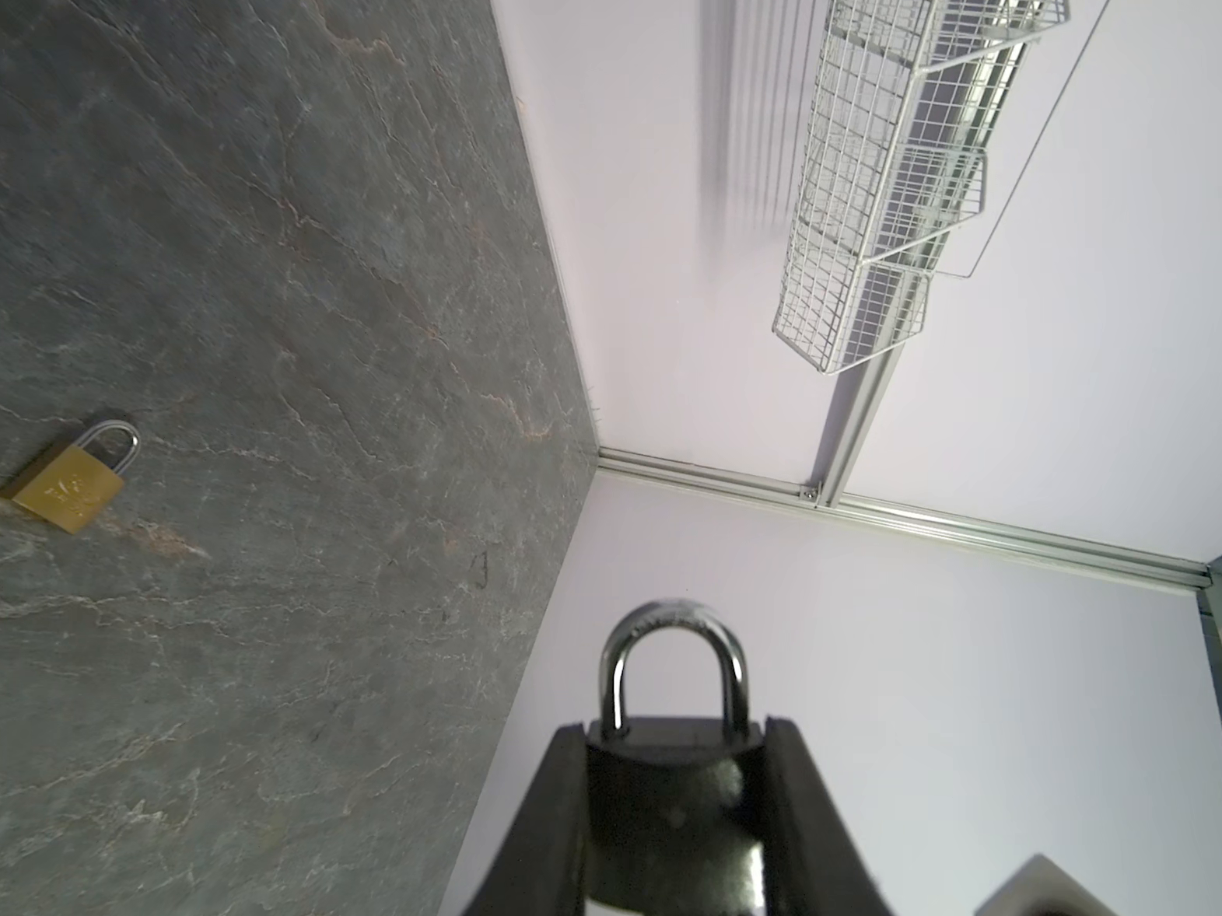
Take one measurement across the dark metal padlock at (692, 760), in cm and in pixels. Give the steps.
Real span: about 2.6 cm
Edge pixels: (587, 760), (761, 760)
Span in the image = 761 - 587 = 174 px
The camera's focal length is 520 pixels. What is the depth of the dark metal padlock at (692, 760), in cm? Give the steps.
Depth = focal length * real span / span in the image = 520 * 2.6 / 174 = 7.8 cm
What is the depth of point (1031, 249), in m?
0.47
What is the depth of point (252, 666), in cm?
29.7
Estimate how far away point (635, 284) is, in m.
0.64
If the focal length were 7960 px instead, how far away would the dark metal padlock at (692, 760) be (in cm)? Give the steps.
Depth = focal length * real span / span in the image = 7960 * 2.6 / 174 = 118.9 cm
